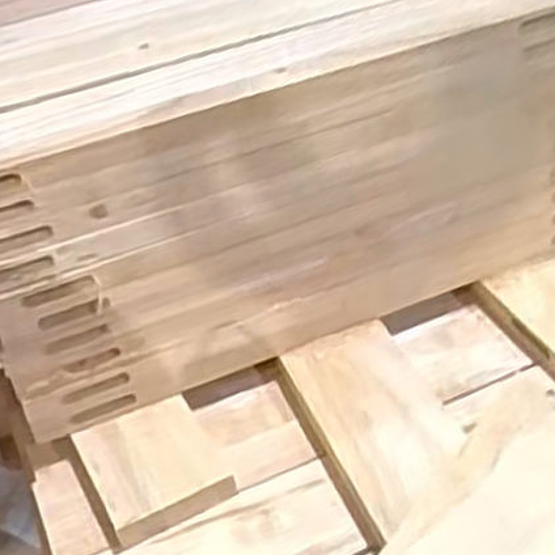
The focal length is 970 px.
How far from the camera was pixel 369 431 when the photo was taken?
0.621 m

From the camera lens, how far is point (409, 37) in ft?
2.049

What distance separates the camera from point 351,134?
0.629 m

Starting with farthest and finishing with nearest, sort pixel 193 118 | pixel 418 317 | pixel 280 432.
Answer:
pixel 418 317, pixel 280 432, pixel 193 118

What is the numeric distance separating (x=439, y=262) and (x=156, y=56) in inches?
9.77

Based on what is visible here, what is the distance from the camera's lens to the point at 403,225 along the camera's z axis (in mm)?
678

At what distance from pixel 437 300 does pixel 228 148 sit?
0.726 feet

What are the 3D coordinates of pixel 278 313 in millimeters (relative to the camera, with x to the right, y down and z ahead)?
(0, 25, 672)

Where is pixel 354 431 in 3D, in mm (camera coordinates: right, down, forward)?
(49, 98, 622)

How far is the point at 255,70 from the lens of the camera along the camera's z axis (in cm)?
62.7

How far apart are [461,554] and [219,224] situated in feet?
0.910

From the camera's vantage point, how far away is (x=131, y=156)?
1.902 ft

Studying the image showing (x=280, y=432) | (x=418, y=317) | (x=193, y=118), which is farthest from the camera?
(x=418, y=317)

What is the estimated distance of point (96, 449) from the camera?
64.2cm

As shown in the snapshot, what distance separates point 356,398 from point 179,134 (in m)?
0.207

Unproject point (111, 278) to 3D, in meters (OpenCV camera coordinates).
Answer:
(-0.105, 0.000, 0.613)

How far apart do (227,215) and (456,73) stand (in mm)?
178

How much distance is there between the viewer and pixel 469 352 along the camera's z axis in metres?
0.696

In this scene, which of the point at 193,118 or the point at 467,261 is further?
the point at 467,261

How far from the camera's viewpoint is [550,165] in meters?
0.703

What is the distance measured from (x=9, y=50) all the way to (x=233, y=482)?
360 mm

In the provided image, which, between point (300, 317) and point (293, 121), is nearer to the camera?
point (293, 121)

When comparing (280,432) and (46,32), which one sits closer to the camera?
(280,432)
